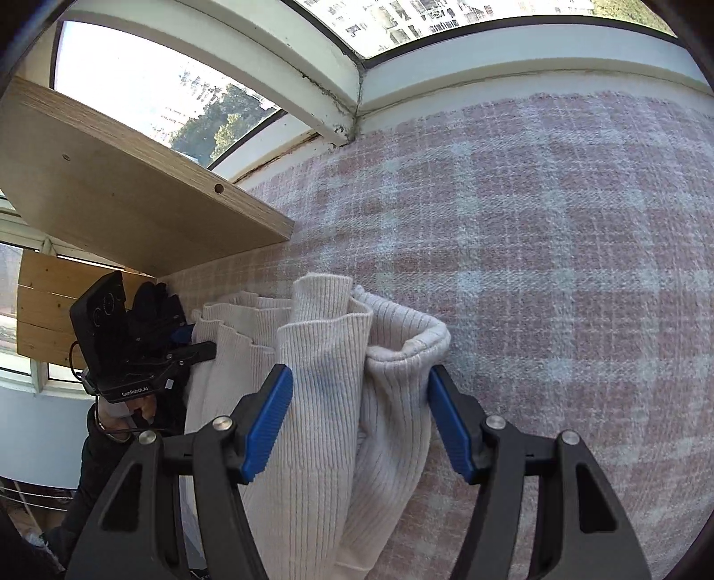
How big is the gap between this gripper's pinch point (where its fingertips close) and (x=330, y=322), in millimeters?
32

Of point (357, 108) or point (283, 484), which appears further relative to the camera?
point (357, 108)

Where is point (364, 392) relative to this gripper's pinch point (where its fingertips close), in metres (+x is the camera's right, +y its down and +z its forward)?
(0.003, 0.011, 0.008)

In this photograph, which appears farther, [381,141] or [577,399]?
[381,141]

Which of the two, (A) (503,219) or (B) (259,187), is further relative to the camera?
(B) (259,187)

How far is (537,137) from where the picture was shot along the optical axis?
11.5 centimetres

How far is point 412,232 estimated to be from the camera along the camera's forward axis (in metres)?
0.163

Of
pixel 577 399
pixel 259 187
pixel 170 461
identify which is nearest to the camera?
pixel 170 461

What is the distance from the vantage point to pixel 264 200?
0.268 meters

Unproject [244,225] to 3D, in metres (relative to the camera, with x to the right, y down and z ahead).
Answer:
(-0.096, -0.064, 0.215)

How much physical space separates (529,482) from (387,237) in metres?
0.168

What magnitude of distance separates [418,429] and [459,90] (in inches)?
8.75

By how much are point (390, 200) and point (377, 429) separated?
140 mm

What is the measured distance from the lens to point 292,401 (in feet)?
0.423

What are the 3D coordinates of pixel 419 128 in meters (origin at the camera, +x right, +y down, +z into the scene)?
(0.044, -0.123, 0.165)

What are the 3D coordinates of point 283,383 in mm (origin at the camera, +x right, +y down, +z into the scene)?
(-33, 37, 117)

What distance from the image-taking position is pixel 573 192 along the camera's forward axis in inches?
4.07

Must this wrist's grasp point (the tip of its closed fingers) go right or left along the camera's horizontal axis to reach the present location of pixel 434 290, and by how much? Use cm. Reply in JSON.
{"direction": "right", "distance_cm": 4.2}

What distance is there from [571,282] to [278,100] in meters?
0.220

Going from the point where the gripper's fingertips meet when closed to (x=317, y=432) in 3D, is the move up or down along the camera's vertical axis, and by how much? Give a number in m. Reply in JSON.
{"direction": "down", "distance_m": 0.028}

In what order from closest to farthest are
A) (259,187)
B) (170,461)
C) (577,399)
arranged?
(170,461)
(577,399)
(259,187)

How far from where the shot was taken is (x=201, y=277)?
35.8cm

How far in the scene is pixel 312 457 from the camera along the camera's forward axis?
0.394 feet

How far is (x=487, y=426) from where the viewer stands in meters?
0.079

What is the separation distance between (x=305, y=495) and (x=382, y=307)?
11.0 cm

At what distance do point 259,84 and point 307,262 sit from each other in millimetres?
145

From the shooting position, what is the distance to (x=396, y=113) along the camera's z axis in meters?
0.178
